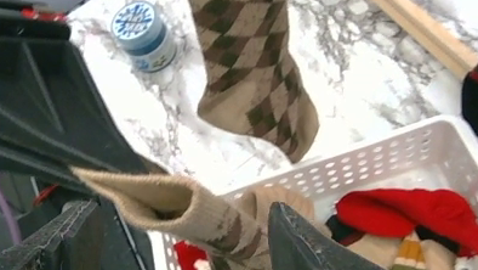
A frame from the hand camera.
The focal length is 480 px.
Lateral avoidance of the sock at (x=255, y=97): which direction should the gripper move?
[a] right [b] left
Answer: [b]
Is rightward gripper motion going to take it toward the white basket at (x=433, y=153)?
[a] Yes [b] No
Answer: [a]
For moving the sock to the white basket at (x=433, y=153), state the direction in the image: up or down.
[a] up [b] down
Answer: [b]
